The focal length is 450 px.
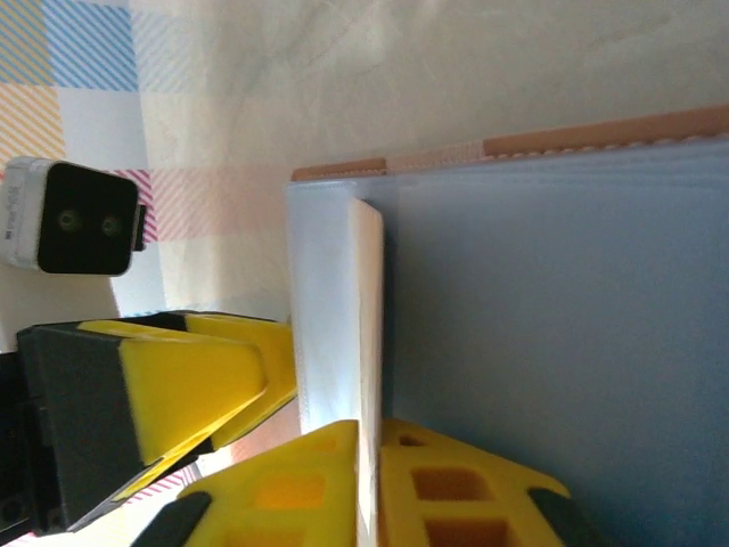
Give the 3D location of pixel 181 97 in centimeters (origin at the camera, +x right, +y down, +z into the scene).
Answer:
(-12.1, -12.1, 30.4)

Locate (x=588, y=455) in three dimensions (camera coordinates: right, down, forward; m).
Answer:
(0.037, 0.029, 0.072)

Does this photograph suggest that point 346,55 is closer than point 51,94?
Yes

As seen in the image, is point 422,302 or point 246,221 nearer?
point 422,302

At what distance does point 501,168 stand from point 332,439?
5.9cm

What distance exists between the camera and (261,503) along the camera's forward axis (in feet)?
0.210

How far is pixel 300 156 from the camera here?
0.536 ft

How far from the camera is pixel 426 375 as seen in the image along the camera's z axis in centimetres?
10.7

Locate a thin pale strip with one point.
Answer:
(367, 309)

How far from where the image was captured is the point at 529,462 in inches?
3.24

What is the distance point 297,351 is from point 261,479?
0.095 m

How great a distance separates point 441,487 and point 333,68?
118 millimetres

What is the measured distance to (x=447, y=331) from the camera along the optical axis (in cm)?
9.9

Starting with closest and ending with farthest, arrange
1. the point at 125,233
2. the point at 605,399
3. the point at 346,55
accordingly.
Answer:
the point at 605,399, the point at 346,55, the point at 125,233

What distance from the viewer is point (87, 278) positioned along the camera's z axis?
0.182 metres

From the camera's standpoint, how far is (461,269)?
0.093 m

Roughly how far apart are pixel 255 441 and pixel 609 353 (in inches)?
9.40

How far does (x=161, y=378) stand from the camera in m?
0.122
